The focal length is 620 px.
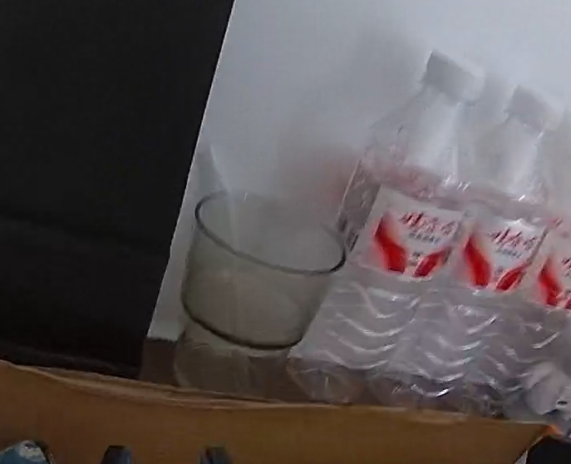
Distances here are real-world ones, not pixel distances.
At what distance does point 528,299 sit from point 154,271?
0.851ft

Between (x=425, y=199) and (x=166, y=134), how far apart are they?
0.535ft

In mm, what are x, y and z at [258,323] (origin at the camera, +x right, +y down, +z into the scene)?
(-14, 48, 327)

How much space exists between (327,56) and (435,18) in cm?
7.0

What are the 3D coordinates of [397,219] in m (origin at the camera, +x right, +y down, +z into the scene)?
(0.061, -0.008, 0.336)

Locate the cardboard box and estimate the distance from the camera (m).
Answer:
(238, 417), 0.271 m

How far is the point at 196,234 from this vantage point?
12.75 inches

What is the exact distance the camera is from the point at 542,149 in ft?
1.19

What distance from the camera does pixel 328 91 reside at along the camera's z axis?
353 mm

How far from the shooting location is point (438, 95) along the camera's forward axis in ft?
1.08

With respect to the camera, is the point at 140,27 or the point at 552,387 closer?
the point at 140,27

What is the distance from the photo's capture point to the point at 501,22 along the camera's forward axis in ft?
1.15

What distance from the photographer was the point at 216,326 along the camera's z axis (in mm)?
331

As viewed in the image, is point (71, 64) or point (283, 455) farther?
point (283, 455)

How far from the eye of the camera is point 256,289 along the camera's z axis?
0.32 metres

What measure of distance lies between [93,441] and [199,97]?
0.16m

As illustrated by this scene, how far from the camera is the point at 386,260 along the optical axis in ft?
1.14

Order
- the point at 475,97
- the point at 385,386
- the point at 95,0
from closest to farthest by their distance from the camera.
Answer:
the point at 95,0, the point at 475,97, the point at 385,386
